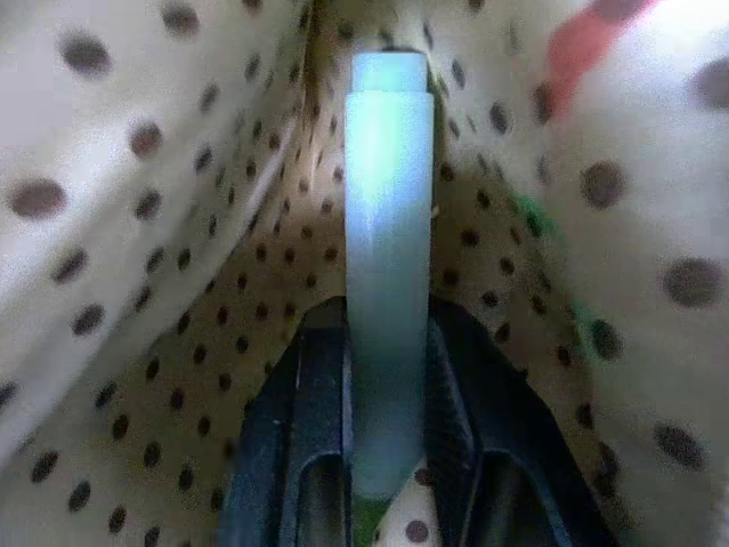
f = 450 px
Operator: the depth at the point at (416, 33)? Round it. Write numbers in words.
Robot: Three inches
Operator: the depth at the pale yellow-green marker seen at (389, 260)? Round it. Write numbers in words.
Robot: Three inches
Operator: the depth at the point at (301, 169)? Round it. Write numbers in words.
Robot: Five inches
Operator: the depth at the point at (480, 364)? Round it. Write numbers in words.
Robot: Three inches
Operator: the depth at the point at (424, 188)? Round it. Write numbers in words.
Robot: Three inches
